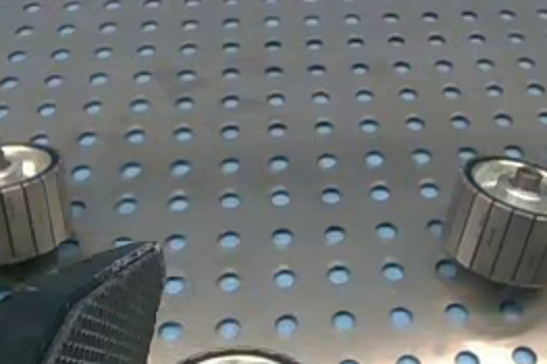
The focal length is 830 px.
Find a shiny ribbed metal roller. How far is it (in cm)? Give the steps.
Pixel: (516, 215)
Endpoints: (494, 282), (532, 166)
Size in the image = sqrt((532 - 494)^2 + (282 - 166)^2) = 122 px
Actual size: about 3.3 cm
Depth = focal length * actual size / size in the image = 830 * 3.3 / 122 = 22.5 cm
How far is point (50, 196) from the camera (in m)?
0.22
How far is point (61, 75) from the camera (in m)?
0.29
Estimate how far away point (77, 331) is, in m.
0.08
